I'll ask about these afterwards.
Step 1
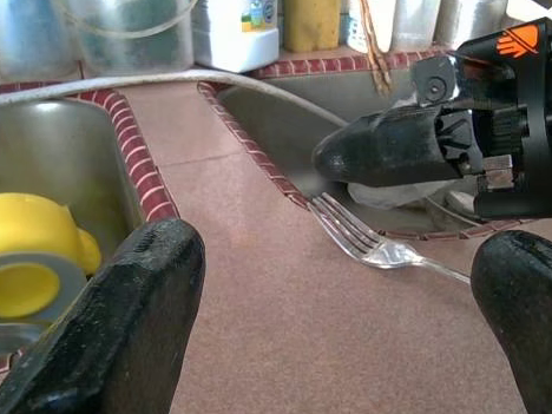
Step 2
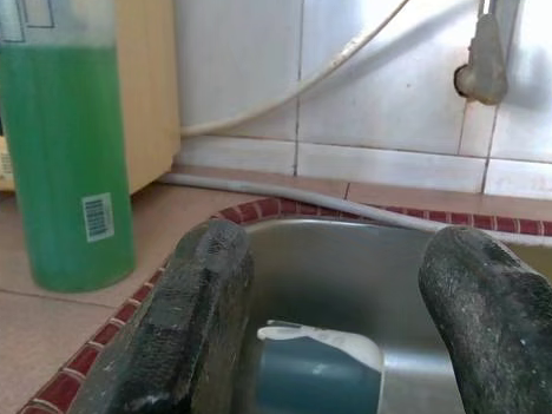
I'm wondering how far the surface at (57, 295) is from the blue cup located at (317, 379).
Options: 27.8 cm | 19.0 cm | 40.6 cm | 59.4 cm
19.0 cm
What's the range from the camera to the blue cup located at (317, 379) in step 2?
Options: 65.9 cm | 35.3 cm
35.3 cm
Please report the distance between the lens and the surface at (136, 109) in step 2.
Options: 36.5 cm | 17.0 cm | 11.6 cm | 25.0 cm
36.5 cm
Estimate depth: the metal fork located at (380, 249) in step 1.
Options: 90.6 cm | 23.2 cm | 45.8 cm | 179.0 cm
23.2 cm
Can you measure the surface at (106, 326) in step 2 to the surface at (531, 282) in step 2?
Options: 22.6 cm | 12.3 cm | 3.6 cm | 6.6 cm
22.6 cm
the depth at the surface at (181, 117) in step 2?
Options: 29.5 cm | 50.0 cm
50.0 cm
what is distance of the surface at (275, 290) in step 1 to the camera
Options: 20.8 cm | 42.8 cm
20.8 cm
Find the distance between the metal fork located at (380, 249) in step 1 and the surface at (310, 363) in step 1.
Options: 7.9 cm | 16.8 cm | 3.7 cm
7.9 cm
